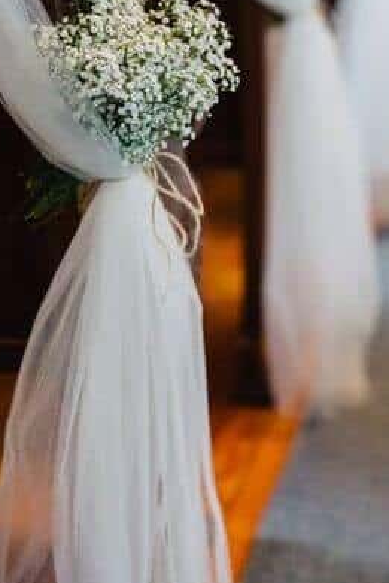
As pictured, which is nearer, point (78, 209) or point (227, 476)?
point (78, 209)

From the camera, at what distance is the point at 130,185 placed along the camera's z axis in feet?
5.92

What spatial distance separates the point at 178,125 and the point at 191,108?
27mm

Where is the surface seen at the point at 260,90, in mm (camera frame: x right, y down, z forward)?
(130, -400, 2855)

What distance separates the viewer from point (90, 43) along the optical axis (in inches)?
65.9

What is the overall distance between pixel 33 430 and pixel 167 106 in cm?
45

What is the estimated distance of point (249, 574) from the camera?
242cm

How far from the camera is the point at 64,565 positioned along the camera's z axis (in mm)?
1822

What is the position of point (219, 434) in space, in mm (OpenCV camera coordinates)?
(51, 288, 2924)

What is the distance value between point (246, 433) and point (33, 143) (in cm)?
123

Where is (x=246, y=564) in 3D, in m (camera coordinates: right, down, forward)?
(0.09, 0.46, 2.45)

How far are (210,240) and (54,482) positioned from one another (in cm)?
217

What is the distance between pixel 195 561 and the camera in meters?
1.91

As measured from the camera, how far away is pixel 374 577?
2405 millimetres

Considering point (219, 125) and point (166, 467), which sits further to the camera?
point (219, 125)

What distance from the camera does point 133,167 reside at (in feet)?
5.90

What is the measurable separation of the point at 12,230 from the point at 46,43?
39 cm

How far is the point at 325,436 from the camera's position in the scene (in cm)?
291

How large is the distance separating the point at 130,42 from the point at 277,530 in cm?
115

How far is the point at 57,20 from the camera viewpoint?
5.62ft
